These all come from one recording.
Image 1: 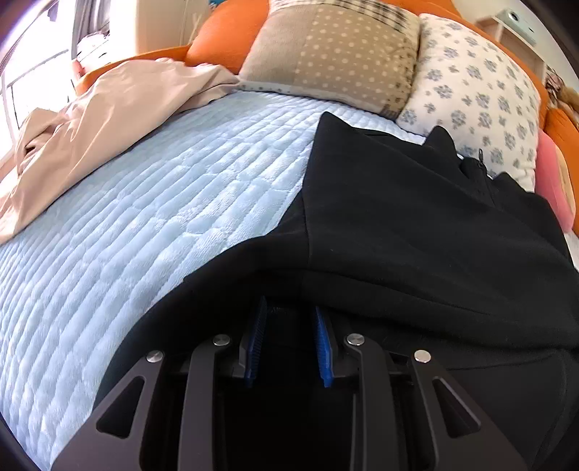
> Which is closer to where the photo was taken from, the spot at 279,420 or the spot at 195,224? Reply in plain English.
Looks like the spot at 279,420.
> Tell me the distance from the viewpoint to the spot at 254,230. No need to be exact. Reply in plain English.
I'd say 15 cm.
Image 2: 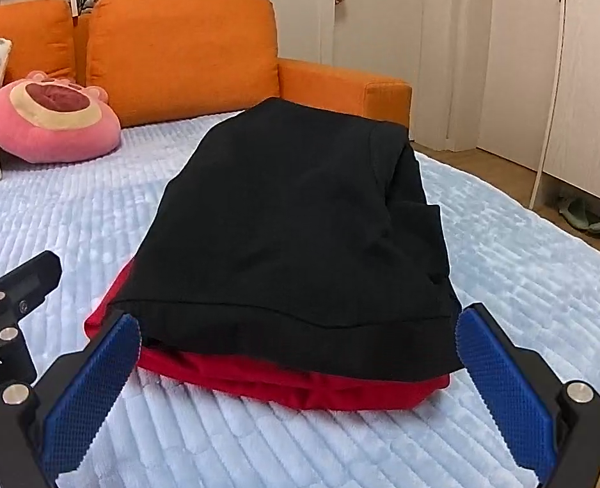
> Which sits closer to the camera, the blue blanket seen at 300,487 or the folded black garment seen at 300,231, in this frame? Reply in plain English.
The blue blanket.
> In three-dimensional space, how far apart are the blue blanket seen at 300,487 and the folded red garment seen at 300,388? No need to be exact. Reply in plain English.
My estimate is 8 cm.
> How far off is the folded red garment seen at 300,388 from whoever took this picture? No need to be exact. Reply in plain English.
Looks like 27 cm.
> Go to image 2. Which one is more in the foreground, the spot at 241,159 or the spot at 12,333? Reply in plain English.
The spot at 12,333 is nearer.
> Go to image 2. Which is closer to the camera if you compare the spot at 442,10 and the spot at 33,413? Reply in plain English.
The spot at 33,413, it seems.
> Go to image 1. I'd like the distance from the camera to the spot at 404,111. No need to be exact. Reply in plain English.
It's about 36 cm away.
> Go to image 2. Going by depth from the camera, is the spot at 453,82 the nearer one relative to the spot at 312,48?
No
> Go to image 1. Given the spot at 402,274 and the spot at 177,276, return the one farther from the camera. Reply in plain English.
I'd go with the spot at 177,276.
